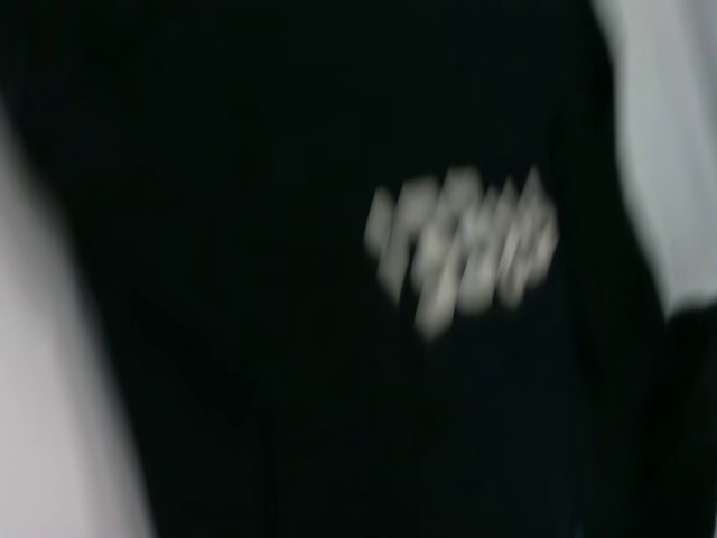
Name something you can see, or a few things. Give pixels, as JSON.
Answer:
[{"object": "shirt", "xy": [281, 337]}]

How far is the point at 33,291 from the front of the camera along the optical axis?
17.8 cm

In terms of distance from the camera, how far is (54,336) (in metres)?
0.180
